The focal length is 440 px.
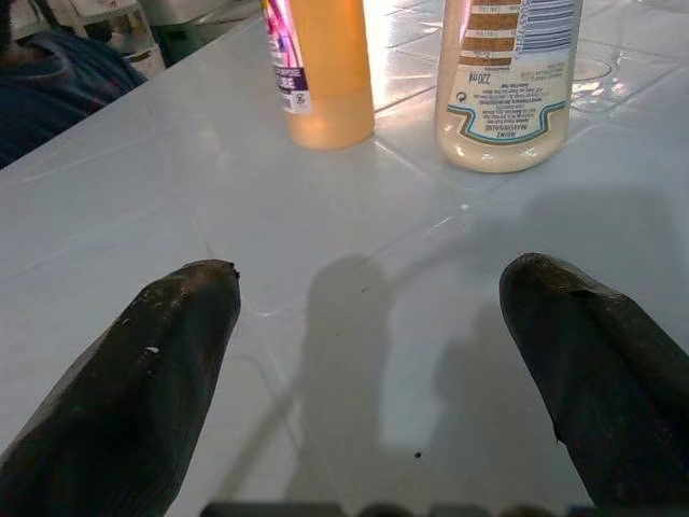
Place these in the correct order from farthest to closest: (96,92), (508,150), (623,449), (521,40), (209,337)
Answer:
1. (96,92)
2. (508,150)
3. (521,40)
4. (209,337)
5. (623,449)

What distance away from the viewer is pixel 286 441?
0.388ft

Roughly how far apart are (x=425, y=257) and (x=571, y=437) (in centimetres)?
9.4

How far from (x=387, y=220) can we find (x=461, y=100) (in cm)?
6.0

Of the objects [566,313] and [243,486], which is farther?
[243,486]

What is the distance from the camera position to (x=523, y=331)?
0.093 meters

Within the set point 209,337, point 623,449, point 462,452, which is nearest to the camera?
point 623,449

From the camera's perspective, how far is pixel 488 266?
0.515 feet

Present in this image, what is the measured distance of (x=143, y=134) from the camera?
12.75 inches

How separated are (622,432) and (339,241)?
130 mm

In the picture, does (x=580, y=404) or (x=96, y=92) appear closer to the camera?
(x=580, y=404)

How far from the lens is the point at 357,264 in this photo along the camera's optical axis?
0.169m

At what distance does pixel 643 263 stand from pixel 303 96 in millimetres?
171

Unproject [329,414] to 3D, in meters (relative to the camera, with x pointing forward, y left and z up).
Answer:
(0.123, 0.005, -0.044)

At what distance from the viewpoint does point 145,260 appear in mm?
193

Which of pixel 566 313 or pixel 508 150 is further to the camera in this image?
pixel 508 150

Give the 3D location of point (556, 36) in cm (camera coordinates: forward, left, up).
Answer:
(16.5, -7.9, 8.5)

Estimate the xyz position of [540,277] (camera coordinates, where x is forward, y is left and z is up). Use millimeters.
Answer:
(88, -39, -4)

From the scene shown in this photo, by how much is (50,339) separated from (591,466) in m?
0.175

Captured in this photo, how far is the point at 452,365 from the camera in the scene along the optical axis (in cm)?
12.8

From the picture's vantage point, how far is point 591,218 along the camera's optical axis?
16.9cm

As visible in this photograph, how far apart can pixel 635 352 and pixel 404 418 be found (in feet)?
0.222

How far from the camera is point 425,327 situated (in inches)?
5.53
